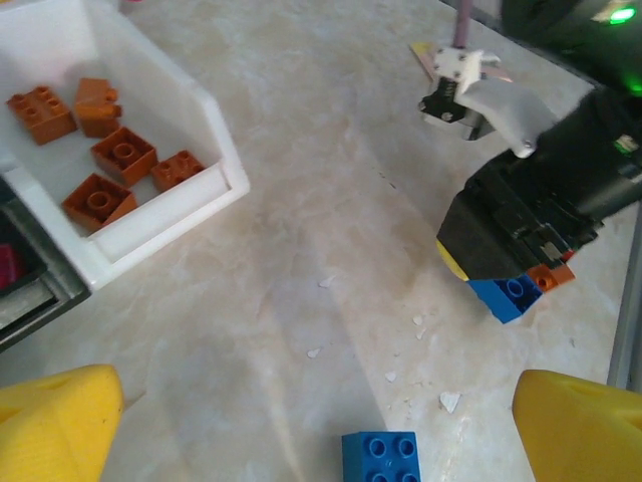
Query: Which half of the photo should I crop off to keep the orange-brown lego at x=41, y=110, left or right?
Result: right
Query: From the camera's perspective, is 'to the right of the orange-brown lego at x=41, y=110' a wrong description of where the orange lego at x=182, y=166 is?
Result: no
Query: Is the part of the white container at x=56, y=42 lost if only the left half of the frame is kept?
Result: no
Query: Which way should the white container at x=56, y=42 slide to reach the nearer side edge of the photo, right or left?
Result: left
